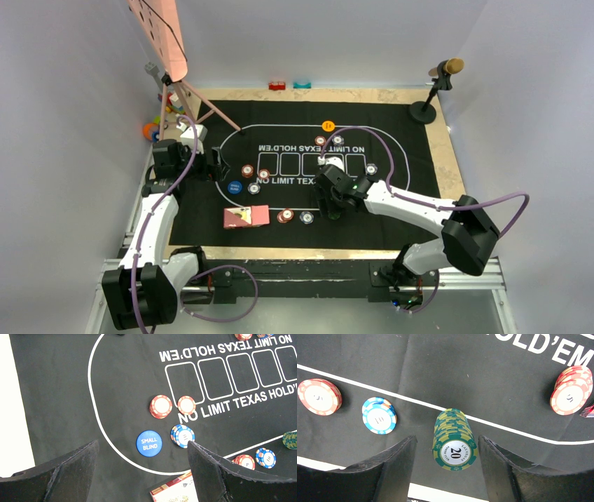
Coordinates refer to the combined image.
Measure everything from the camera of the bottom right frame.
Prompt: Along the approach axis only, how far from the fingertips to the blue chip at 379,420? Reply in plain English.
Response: Ignoring sideways offset, the blue chip at 379,420 is ahead of the fingertips along the gripper's pointing direction by 4.4 cm.

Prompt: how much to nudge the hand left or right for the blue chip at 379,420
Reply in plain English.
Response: The TCP must translate sideways to align with the blue chip at 379,420, by 8.1 cm left.

